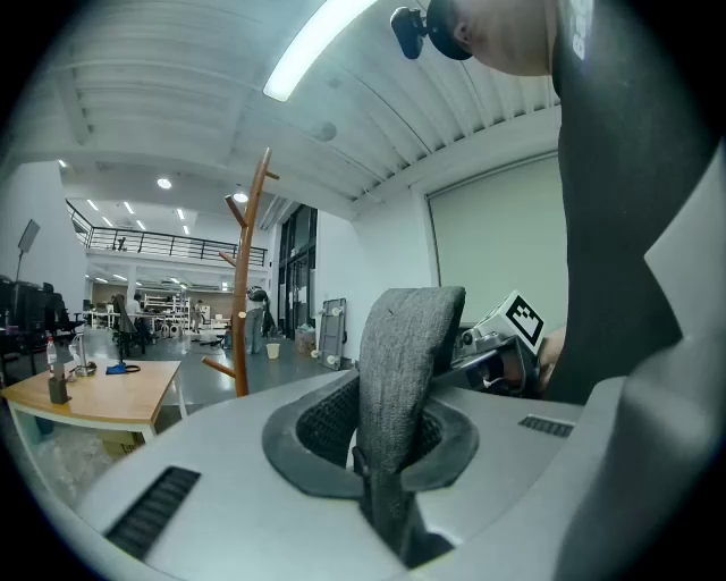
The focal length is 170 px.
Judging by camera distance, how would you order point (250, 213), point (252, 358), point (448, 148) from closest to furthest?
point (250, 213) → point (448, 148) → point (252, 358)

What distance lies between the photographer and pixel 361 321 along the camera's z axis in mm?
2424

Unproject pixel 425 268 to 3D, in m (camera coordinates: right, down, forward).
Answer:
(0.685, -0.226, 1.801)

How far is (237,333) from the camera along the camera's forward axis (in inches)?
14.43

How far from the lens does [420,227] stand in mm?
1864

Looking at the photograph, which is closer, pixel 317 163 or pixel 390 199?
pixel 317 163

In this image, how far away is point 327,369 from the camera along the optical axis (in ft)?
8.080

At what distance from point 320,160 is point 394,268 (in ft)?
5.231

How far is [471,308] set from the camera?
1604 millimetres

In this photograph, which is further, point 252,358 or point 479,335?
point 252,358

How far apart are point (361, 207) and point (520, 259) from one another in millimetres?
2179

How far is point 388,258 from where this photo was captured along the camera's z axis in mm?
2164

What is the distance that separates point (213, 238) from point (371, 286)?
6.059 meters

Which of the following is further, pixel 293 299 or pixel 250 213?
pixel 293 299

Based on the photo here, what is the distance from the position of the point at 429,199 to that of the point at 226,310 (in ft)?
23.278

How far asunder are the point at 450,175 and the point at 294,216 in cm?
528.5

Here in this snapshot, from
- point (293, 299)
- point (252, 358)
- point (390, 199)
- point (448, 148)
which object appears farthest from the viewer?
point (293, 299)

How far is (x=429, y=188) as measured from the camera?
185.6 centimetres

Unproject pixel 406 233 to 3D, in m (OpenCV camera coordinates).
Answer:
(0.527, -0.679, 1.991)

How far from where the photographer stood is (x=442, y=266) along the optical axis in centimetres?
184.5

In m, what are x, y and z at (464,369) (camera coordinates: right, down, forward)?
(0.100, 0.080, 0.147)

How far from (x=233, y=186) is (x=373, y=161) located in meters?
4.942

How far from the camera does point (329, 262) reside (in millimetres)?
3144
